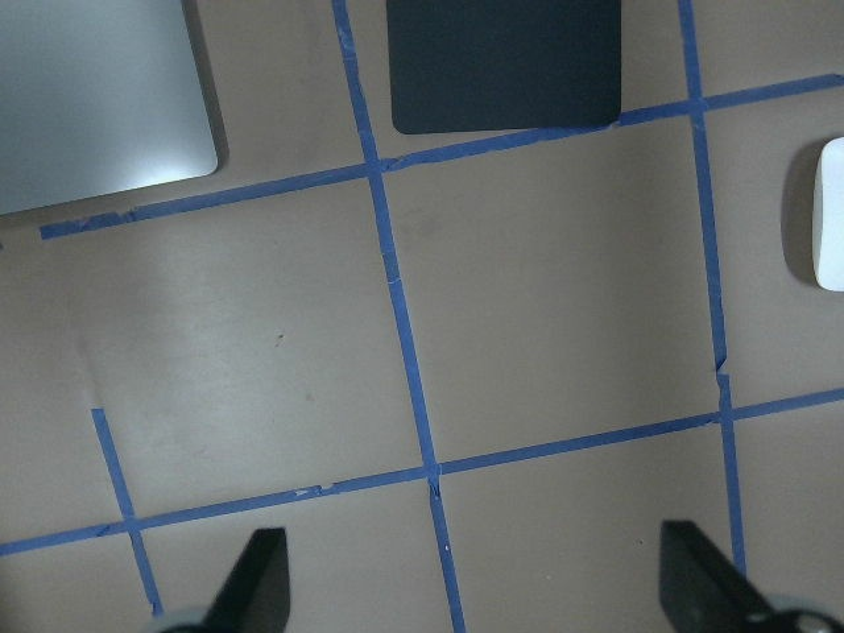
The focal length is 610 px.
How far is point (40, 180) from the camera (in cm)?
43.2
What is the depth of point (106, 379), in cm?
46.7
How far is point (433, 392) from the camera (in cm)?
47.6
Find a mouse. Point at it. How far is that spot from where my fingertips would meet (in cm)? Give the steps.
Where the fingertips would meet: pixel (470, 538), depth ≈ 16.0 cm
Mouse: pixel (824, 178), depth ≈ 43.1 cm
Forward = object depth − fingertip depth = 43.1 − 16.0 = 27.1 cm
Right of the fingertips ≈ 27.2 cm
Down from the fingertips ≈ -15.7 cm
Total distance = √(forward² + right² + down²) = √(27.1² + 27.2² + (-15.7)²) = 41.5 cm
